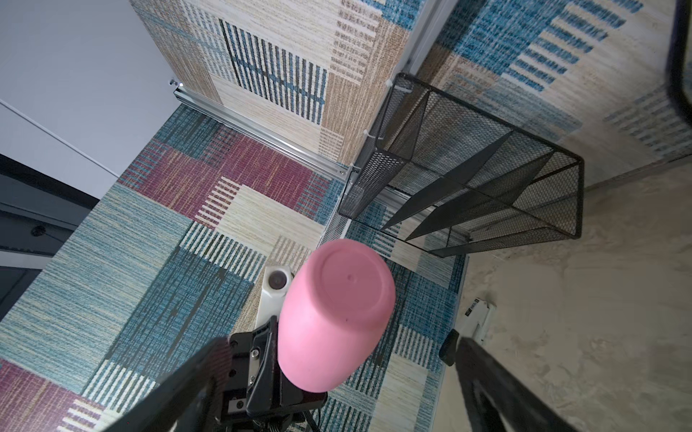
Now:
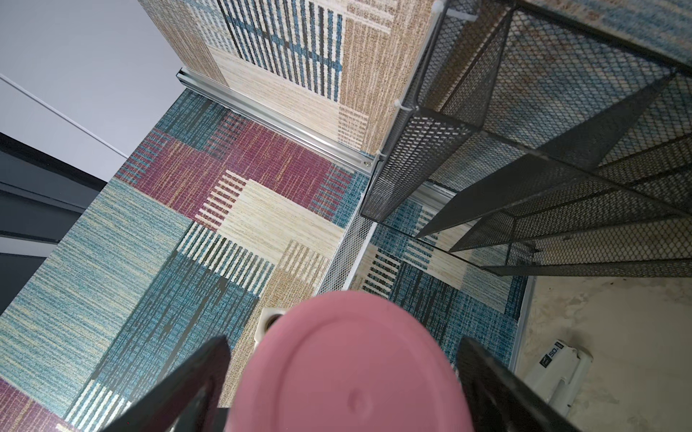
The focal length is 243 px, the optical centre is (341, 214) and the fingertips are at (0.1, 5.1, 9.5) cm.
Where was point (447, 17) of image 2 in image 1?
[395, 89]
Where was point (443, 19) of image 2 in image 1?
[392, 90]
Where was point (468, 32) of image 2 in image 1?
[407, 97]
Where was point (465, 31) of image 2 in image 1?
[405, 97]
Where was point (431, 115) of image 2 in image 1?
[383, 152]
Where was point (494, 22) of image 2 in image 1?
[420, 96]
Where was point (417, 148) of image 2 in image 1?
[378, 168]
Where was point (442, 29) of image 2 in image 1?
[392, 94]
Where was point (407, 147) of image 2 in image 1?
[372, 166]
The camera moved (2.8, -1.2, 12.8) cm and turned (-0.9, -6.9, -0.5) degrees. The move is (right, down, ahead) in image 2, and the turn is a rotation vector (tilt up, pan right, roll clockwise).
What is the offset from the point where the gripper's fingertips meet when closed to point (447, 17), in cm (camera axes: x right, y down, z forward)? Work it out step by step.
Match in image 1: (395, 89)
Lens distortion: small
With the camera's turn undone = (395, 89) rotated by (0.9, 6.9, 0.5) degrees = (428, 80)
Shift in y = 80 − 17 = 63 px
Pixels from centre = 80 − 214 = -134 px
Depth = (focal length × move down − pixels from centre × move ahead) / shift = (243 × (-1.2) − (-134) × 12.8) / 63 = (-291.6 − (-1715.2)) / 63 = 1423.6 / 63 = 22.6 cm
Right of the camera ≈ 9.9 cm
Down from the camera ≈ -17.1 cm
From the fingertips = (right, down, depth) − fingertips = (9.9, -17.1, 22.6) − (0.1, 5.1, 9.5) = (9.8, -22.2, 13.1) cm
Would the fingertips close on that exact spot? no
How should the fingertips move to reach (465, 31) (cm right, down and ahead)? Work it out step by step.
Match in image 1: (405, 97)
Lens distortion: small
With the camera's turn undone = (405, 97) rotated by (0.9, 6.9, 0.5) degrees = (439, 88)
Shift in y = 88 − 31 = 57 px
Pixels from centre = 88 − 214 = -126 px
Depth = (focal length × move down − pixels from centre × move ahead) / shift = (243 × (-1.2) − (-126) × 12.8) / 57 = (-291.6 − (-1612.8)) / 57 = 1321.2 / 57 = 23.2 cm
Right of the camera ≈ 11.8 cm
Down from the camera ≈ -16.3 cm
From the fingertips = (right, down, depth) − fingertips = (11.8, -16.3, 23.2) − (0.1, 5.1, 9.5) = (11.7, -21.4, 13.7) cm
Would the fingertips close on that exact spot? no
